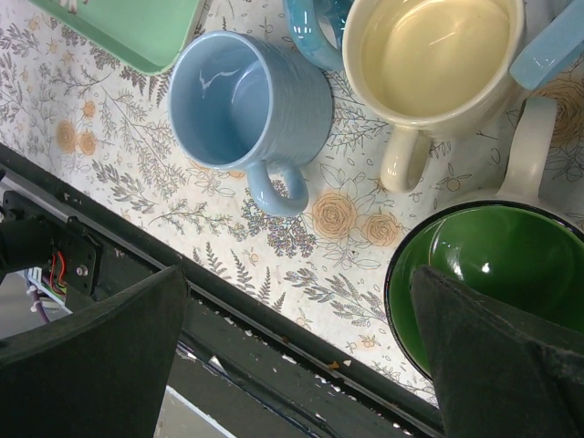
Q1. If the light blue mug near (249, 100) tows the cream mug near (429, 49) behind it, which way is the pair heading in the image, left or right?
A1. left

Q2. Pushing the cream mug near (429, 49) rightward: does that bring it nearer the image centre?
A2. no

